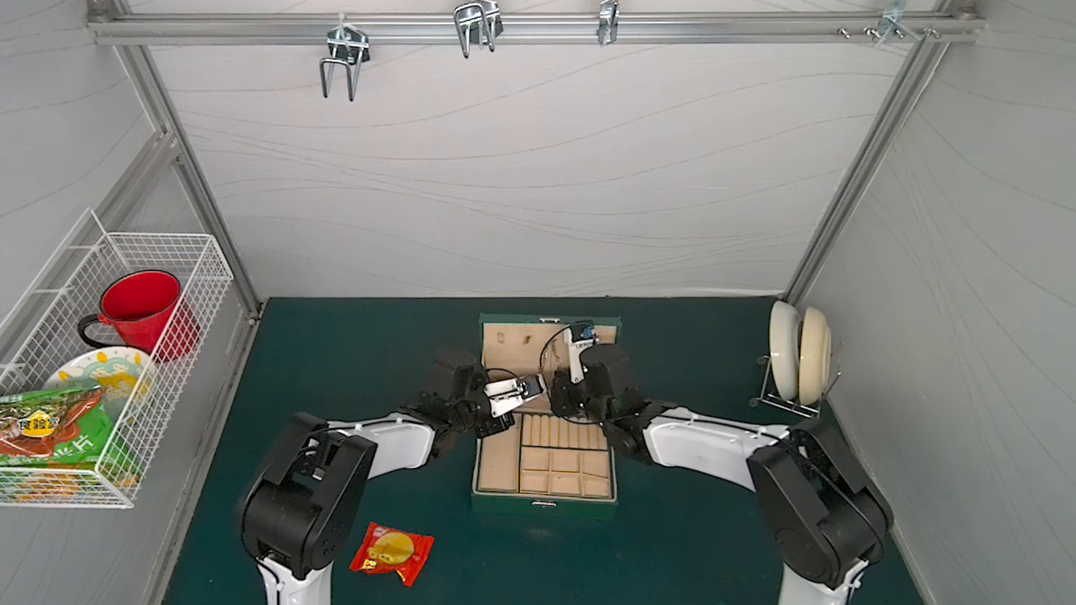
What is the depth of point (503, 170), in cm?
103.5
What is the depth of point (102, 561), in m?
0.806
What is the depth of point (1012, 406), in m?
0.745
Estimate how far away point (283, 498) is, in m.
0.529
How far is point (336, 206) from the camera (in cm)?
108.2
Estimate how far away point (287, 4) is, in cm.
82.0
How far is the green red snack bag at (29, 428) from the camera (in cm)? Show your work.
True size ≈ 7.1 cm
Edges: (29, 392), (29, 465)
Size in the image = 465 − 392 = 73 px
Focal length ≈ 570 px
Distance = focal length × true size / size in the image = 570 × 7.1 / 73 = 55.4 cm
